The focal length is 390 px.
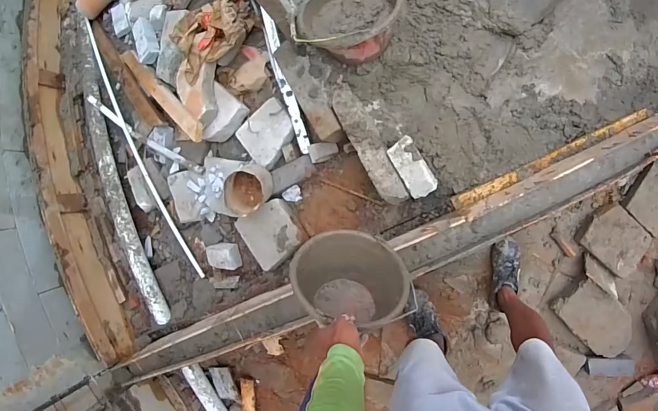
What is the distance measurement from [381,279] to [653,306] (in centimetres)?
112.9

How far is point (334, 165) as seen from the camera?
1.338m

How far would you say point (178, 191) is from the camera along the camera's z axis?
1.494m

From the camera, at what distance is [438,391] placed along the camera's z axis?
63.4 cm

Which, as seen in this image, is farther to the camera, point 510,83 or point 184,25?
point 184,25

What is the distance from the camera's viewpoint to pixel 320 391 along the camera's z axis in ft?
1.637

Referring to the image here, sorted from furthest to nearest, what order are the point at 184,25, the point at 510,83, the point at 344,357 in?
1. the point at 184,25
2. the point at 510,83
3. the point at 344,357

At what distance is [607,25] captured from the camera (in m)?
1.081

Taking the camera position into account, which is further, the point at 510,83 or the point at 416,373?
the point at 510,83

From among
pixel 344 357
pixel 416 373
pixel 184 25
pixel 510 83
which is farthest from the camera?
pixel 184 25

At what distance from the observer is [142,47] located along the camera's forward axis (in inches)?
57.52

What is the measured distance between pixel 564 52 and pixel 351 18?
0.799 m

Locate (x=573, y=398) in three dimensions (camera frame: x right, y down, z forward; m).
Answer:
(0.436, 0.381, 0.559)

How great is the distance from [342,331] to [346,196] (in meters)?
0.732

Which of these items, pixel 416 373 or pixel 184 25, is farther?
pixel 184 25

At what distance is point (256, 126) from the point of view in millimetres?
1356

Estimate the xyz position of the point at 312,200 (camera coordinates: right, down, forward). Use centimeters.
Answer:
(-5.8, -1.8, 137.5)

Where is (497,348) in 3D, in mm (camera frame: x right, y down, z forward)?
(563, 510, 1192)

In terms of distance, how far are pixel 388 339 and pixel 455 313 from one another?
0.257 meters

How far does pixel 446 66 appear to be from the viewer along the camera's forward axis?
1.209 metres

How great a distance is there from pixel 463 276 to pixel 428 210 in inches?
10.02

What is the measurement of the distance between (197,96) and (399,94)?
0.726 meters

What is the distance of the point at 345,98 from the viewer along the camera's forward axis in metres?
1.145
